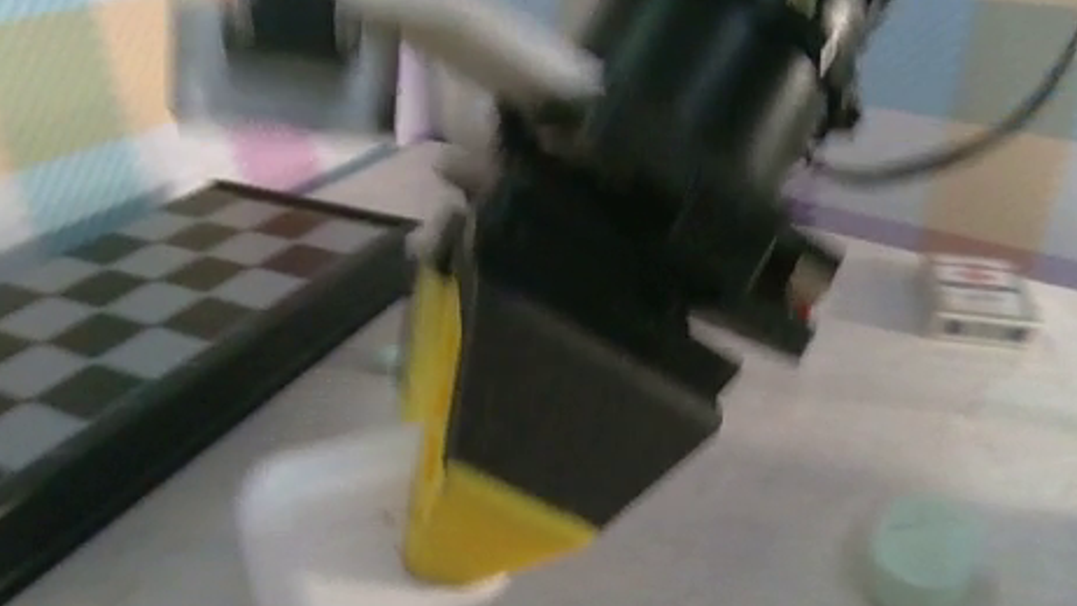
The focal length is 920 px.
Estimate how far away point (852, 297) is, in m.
0.611
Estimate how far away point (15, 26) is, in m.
0.557
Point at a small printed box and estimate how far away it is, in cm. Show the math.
Pixel: (980, 301)
Edge pixels: (928, 301), (1031, 301)
Apparent span = 1031 - 928 = 103 px
Physical span: about 6.3 cm
Depth = focal length * physical span / apparent span = 920 * 6.3 / 103 = 56.3 cm
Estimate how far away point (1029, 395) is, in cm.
51.3
